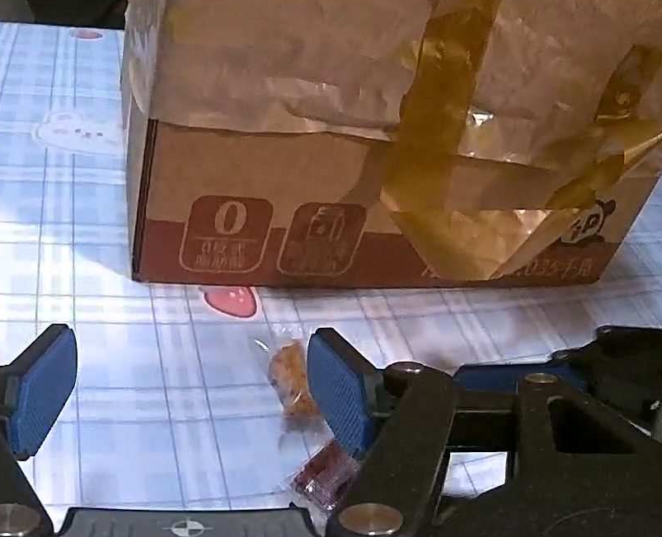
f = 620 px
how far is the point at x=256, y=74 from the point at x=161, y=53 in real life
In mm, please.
35 millimeters
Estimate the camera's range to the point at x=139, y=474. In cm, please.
20.6 centimeters
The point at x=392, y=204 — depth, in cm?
25.9 centimeters
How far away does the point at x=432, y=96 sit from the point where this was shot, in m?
0.240 meters
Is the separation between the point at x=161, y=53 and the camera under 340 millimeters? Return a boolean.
true
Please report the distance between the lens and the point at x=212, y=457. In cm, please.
22.1 centimeters
